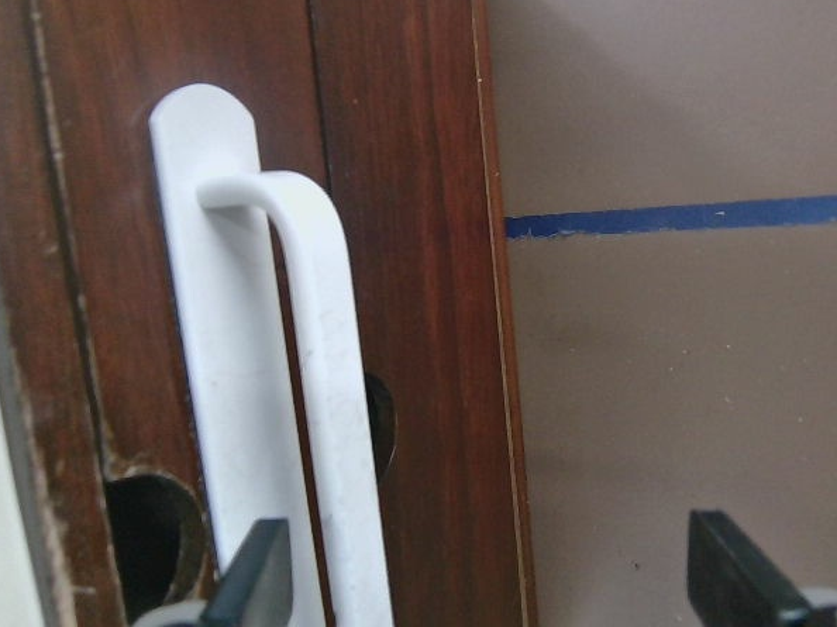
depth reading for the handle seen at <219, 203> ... 14.6 centimeters
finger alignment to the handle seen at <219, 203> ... 6.0 centimeters left, then 7.8 centimeters up
